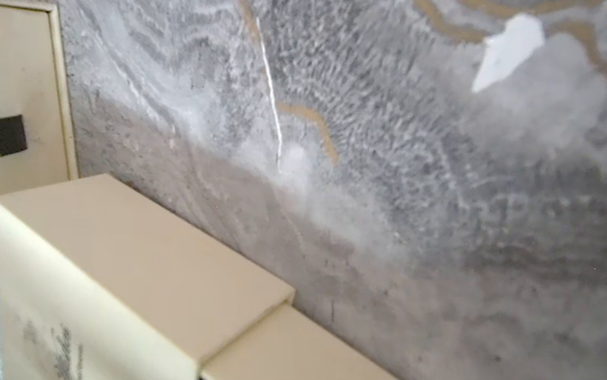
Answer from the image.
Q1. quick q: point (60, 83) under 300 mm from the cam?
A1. yep

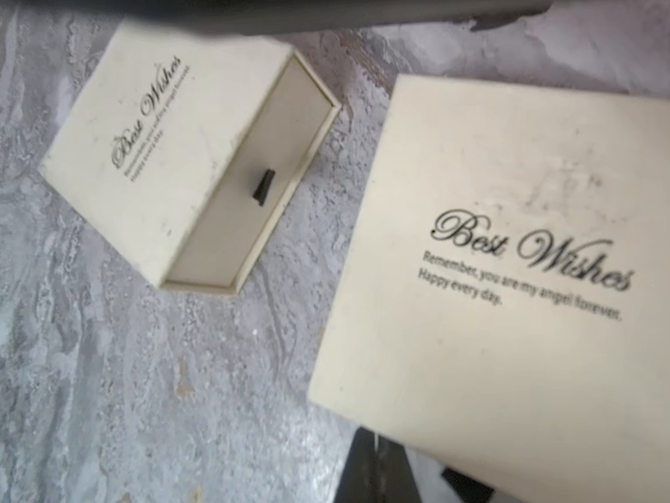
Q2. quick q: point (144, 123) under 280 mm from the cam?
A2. yep

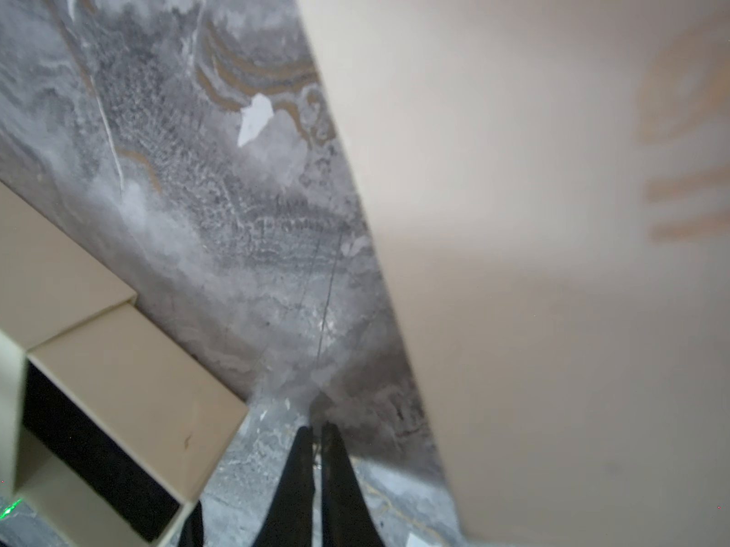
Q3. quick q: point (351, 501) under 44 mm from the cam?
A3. nope

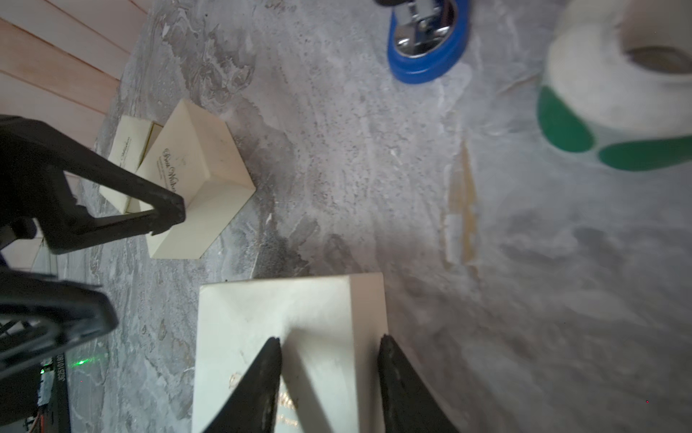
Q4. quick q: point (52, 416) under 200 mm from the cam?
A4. nope

